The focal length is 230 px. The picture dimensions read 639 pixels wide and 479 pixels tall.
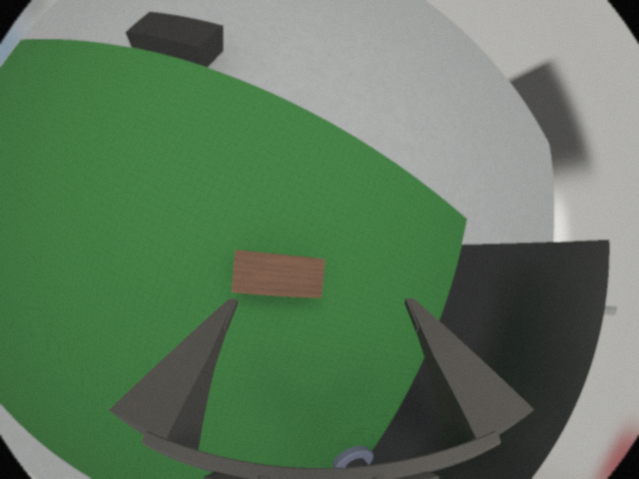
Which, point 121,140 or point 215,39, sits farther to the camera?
point 215,39

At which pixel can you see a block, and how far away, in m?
(278, 274), 0.268 m

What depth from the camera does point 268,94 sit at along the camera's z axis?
32.0 cm

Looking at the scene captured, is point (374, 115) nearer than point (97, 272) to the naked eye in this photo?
No

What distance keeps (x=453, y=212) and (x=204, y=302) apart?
490 mm

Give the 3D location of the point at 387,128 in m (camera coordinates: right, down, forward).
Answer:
(0.495, -0.806, 1.505)

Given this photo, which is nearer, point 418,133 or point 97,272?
point 97,272

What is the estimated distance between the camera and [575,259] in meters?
0.272

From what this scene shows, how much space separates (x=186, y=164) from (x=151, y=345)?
0.883ft

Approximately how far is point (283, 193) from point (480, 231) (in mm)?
2156

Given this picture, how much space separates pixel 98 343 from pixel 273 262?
32.5 cm

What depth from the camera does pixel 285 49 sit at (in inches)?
50.33

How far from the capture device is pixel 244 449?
281mm

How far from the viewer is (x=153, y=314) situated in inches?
10.14

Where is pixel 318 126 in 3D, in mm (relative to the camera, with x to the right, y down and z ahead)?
(-2, -182, 345)

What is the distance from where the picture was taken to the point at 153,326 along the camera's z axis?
0.840ft

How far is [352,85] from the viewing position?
143.3 centimetres

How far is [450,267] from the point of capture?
427mm
